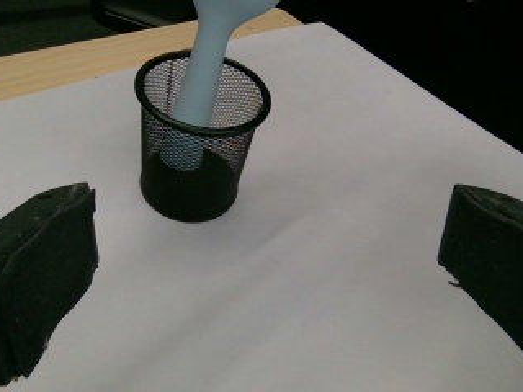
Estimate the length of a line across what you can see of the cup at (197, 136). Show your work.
True size ≈ 7.7 cm
Endpoints: (141, 136), (252, 136)
Apparent size = 252 − 141 = 111 px
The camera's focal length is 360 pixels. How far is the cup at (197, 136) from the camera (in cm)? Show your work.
Distance from the camera = focal length × true size ÷ apparent size = 360 × 7.7 ÷ 111 = 25.0 cm
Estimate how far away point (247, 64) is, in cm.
44.9
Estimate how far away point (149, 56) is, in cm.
45.0
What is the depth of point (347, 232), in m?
0.315
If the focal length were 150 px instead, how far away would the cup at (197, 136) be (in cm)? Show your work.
Distance from the camera = focal length × true size ÷ apparent size = 150 × 7.7 ÷ 111 = 10.4 cm
